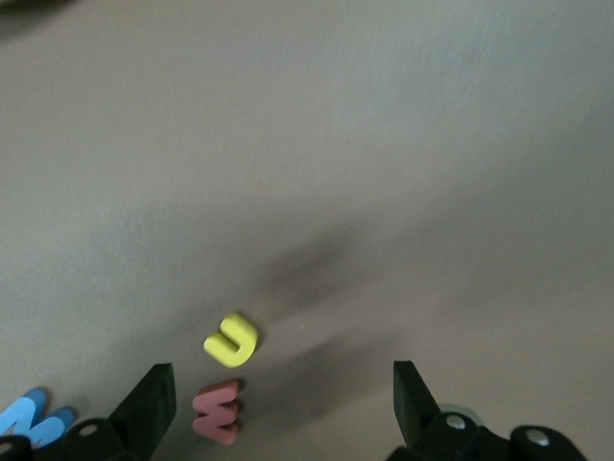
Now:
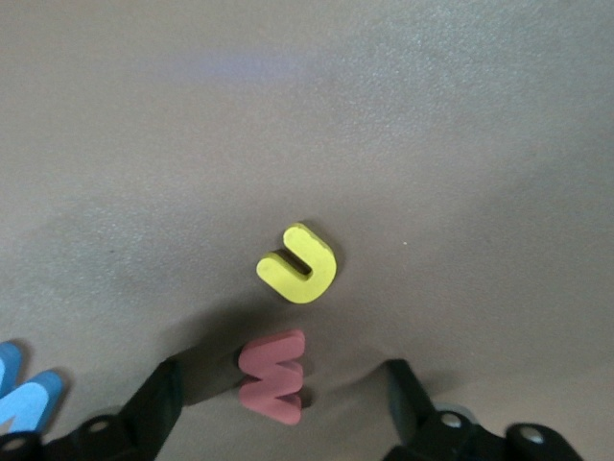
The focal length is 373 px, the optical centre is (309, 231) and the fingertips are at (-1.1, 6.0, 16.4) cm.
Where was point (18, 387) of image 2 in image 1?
[44, 420]
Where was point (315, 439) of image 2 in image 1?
[246, 453]
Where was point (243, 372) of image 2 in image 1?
[195, 410]
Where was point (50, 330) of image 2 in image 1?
[65, 378]
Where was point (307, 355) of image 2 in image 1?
[238, 400]
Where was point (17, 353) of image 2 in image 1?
[43, 396]
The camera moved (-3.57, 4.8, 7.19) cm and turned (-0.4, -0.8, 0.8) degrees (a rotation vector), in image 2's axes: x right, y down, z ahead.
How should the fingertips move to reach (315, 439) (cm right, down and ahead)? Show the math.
Same point in image 1: (246, 453)
Lens distortion: small
Corrected for the turn = (246, 453) rotated by (0.4, 0.8, -0.8) degrees = (255, 450)
Disparity in x = 255 − 315 = -60 px
Pixels from centre = 255 − 309 = -54 px
Depth = (focal length × move right − pixels from centre × move ahead) ÷ disparity = (373 × (-3.57) − (-54) × 7.19) ÷ (-60) = (-1331.61 − (-388.26)) ÷ (-60) = -943.35 ÷ (-60) = 15.7 cm
Right of the camera = (x − centre x) × depth ÷ focal length = (315 − 309) × 15.7 ÷ 373 = 0.3 cm
Down from the camera = (y − centre y) × depth ÷ focal length = (439 − 231) × 15.7 ÷ 373 = 8.8 cm
From the fingertips = (right, down, depth) − fingertips = (0.3, 8.8, 15.7) − (-1.1, 6.0, 16.4) = (1.4, 2.8, -0.7) cm
Is that point where the fingertips would close? no
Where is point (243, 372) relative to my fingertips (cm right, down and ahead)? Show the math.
Same point in image 1: (195, 410)
Lens distortion: small
Corrected for the turn = (195, 410) rotated by (0.4, 0.8, -0.8) degrees = (204, 408)
Disparity in x = 204 − 243 = -39 px
Pixels from centre = 204 − 309 = -105 px
Depth = (focal length × move right − pixels from centre × move ahead) ÷ disparity = (373 × (-3.57) − (-105) × 7.19) ÷ (-39) = (-1331.61 − (-754.95)) ÷ (-39) = -576.66 ÷ (-39) = 14.8 cm
Right of the camera = (x − centre x) × depth ÷ focal length = (243 − 309) × 14.8 ÷ 373 = -2.6 cm
Down from the camera = (y − centre y) × depth ÷ focal length = (372 − 231) × 14.8 ÷ 373 = 5.6 cm
From the fingertips = (right, down, depth) − fingertips = (-2.6, 5.6, 14.8) − (-1.1, 6.0, 16.4) = (-1.5, -0.4, -1.6) cm
Is that point where the fingertips would close? yes
